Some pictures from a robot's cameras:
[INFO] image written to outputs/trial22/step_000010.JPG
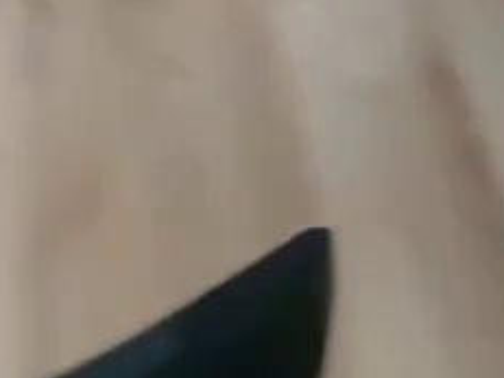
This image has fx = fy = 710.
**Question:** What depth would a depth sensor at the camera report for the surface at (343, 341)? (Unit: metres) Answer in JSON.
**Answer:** {"answer_m": 0.435}

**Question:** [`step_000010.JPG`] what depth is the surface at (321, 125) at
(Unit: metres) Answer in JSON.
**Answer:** {"answer_m": 0.504}

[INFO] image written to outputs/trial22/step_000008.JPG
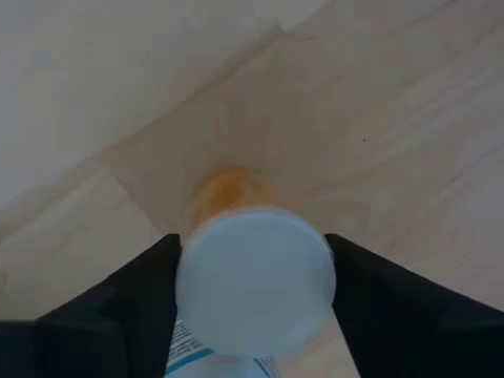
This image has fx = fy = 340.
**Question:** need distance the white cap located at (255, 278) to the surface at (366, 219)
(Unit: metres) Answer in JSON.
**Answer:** {"answer_m": 0.090}

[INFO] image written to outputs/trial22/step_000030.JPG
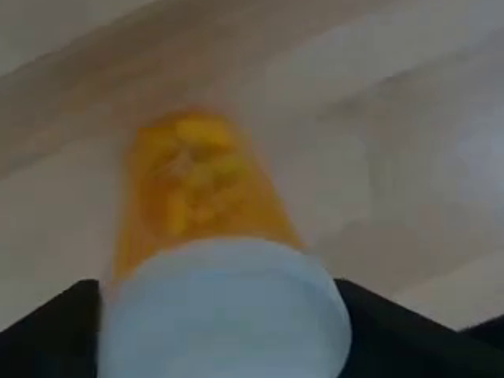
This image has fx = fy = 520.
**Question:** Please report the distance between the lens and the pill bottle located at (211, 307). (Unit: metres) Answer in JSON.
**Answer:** {"answer_m": 0.080}

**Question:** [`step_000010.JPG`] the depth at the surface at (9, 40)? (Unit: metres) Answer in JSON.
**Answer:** {"answer_m": 0.617}

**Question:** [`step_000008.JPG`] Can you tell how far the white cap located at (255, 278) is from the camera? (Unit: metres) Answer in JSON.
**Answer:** {"answer_m": 0.087}

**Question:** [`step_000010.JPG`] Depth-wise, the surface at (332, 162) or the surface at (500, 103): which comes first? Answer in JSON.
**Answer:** {"answer": "surface at (500, 103)"}

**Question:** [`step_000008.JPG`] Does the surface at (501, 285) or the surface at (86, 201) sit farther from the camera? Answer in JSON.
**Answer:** {"answer": "surface at (501, 285)"}

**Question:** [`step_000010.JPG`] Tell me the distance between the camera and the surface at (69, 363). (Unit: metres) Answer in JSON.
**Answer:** {"answer_m": 0.481}

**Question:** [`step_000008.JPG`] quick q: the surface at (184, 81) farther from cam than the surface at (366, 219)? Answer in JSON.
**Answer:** {"answer": false}

